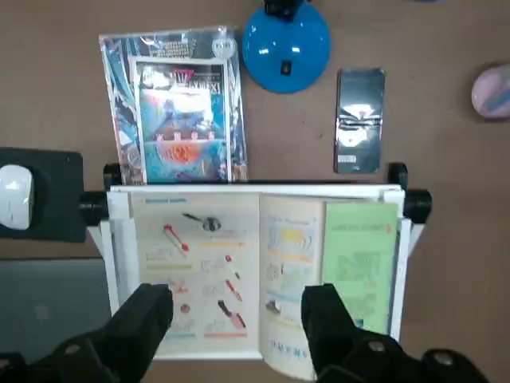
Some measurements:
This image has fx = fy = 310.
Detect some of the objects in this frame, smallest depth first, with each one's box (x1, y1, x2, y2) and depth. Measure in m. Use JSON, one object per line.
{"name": "open book", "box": [131, 193, 398, 380], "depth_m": 0.425}
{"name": "pink round object", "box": [472, 65, 510, 119], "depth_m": 0.465}
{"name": "plastic-wrapped magazine", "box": [100, 27, 247, 184], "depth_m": 0.476}
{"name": "blue lamp base", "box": [242, 3, 331, 93], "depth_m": 0.482}
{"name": "white computer mouse", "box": [0, 164, 34, 230], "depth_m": 0.511}
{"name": "black mouse pad", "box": [0, 148, 86, 243], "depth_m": 0.528}
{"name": "gray laptop", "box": [0, 259, 111, 362], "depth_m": 0.569}

